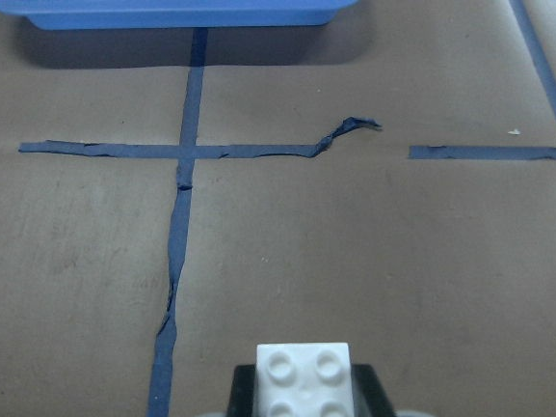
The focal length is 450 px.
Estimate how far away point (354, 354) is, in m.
0.215
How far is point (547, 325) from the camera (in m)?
0.222
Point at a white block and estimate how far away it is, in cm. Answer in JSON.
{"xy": [304, 385], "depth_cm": 14.7}
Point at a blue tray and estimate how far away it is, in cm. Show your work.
Location: (47, 13)
Edge pixels: (15, 14), (334, 14)
Size in pixels = 334 - 15 = 319 px
Real size ≈ 20.5 cm
Distance = focal length · real size / size in pixels = 450 · 20.5 / 319 = 28.9 cm
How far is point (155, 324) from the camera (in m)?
0.221
